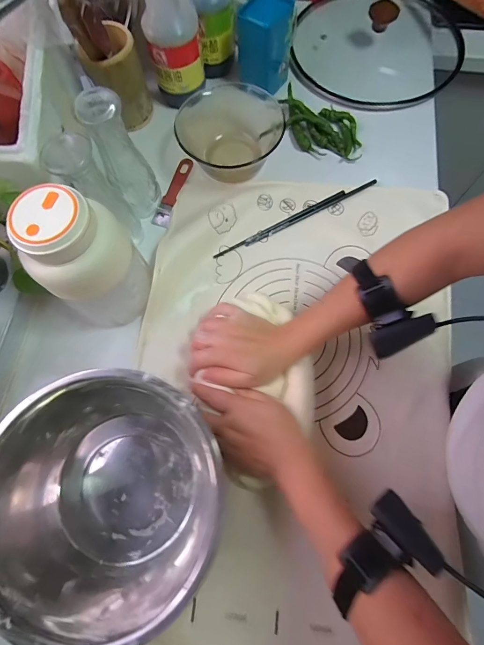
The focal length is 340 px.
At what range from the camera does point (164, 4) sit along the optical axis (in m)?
0.476

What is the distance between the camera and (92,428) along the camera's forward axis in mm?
440

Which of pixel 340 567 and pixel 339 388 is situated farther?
pixel 339 388

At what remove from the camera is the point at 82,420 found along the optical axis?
0.437 m

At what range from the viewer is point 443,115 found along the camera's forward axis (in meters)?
0.868

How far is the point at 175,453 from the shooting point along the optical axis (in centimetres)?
43.7

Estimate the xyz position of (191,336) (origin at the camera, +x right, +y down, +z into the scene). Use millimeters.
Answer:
(-73, 21, 488)

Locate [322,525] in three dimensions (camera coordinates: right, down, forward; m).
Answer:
(0.077, 0.194, 0.320)

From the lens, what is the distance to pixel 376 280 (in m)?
0.350

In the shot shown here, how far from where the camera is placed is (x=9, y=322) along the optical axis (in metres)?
0.485

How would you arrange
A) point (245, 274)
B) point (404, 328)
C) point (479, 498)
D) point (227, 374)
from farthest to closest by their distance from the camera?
point (245, 274) > point (227, 374) > point (404, 328) > point (479, 498)

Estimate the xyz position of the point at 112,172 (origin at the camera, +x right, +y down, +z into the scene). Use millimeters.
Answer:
(-179, -208, 464)

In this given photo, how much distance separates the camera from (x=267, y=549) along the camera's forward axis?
15.64 inches

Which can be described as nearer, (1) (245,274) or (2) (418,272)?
(2) (418,272)

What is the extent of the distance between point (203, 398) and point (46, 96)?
41.3cm

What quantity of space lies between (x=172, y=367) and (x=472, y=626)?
463mm

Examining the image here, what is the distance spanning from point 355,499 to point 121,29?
74.4 centimetres

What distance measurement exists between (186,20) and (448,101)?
0.680m

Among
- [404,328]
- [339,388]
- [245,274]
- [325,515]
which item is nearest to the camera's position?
[325,515]

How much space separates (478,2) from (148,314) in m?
0.763

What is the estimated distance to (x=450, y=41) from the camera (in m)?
0.725

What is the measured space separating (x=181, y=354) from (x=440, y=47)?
870 millimetres

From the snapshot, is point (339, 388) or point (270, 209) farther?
point (270, 209)
